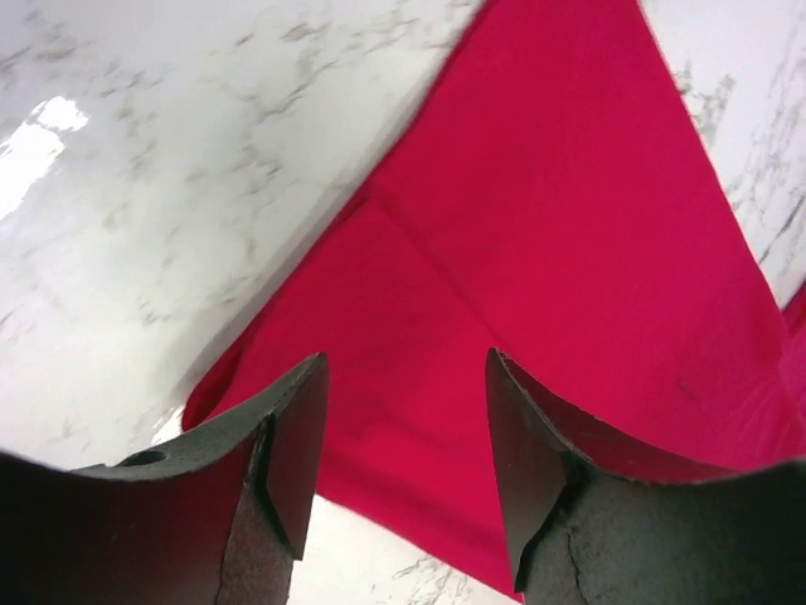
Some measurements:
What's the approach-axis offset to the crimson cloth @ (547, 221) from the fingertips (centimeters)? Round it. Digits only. 13
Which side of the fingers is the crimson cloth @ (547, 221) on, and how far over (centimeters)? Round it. right: 8
